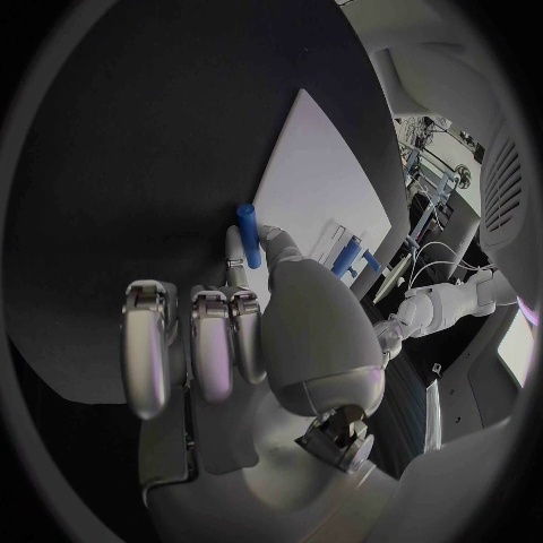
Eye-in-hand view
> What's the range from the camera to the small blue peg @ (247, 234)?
119 mm
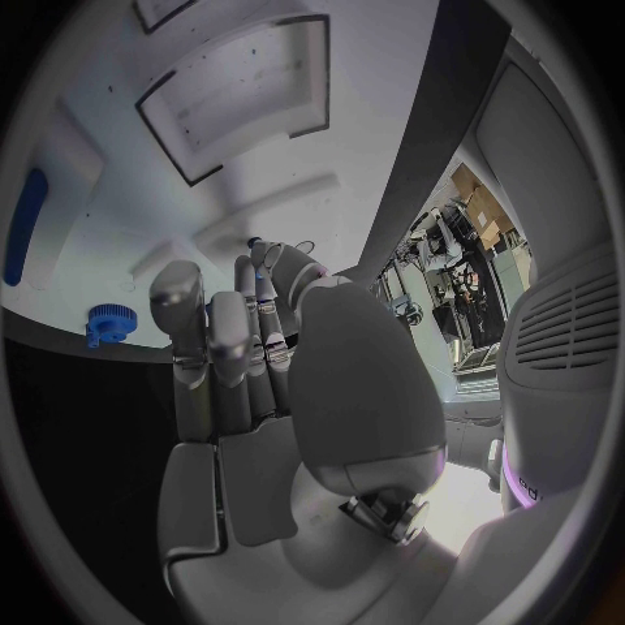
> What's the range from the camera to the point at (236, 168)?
82 mm
